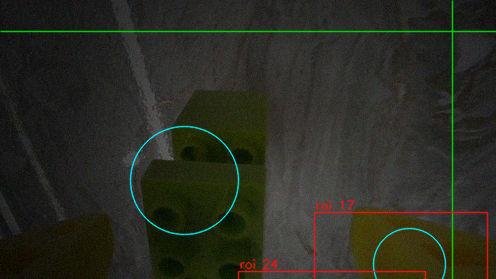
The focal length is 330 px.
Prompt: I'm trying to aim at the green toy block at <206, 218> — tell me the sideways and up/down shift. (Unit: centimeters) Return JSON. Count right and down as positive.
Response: {"right_cm": -0.6, "down_cm": -0.9}

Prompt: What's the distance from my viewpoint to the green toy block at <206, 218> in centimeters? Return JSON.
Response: {"answer_cm": 8.3}

